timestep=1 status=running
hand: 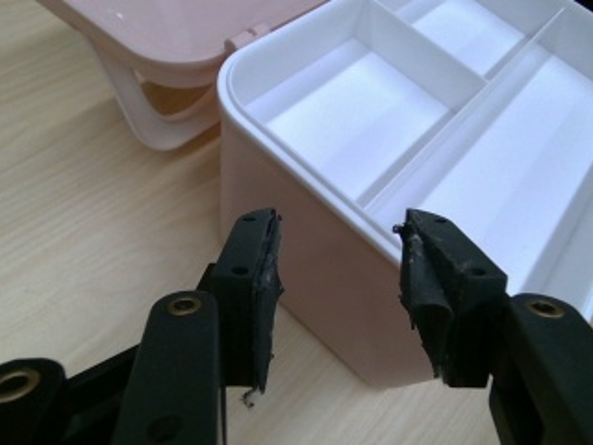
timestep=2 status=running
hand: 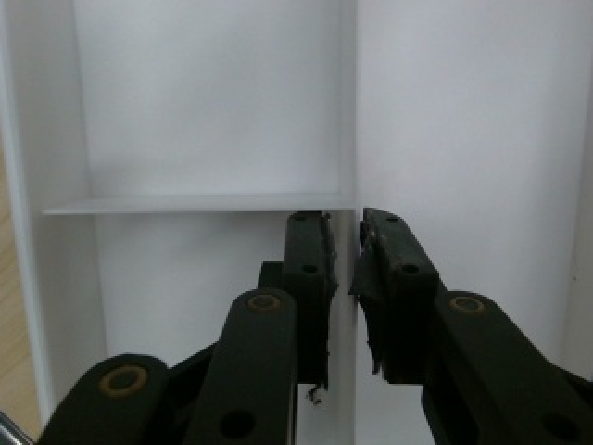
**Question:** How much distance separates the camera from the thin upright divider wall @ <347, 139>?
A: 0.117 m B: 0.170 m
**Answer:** A

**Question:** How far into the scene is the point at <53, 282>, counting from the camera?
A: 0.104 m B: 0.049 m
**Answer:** A

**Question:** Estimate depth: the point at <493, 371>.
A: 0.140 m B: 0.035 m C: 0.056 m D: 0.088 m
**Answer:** C

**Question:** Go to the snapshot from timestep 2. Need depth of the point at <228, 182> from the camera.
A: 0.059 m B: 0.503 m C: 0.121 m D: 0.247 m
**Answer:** C

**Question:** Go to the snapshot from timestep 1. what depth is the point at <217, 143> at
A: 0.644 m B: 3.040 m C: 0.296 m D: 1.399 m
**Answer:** C

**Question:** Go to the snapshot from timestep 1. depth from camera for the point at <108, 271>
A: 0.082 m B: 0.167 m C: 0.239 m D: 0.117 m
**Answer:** C

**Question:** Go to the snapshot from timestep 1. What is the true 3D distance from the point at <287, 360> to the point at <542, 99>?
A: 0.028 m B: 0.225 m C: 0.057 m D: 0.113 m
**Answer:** B

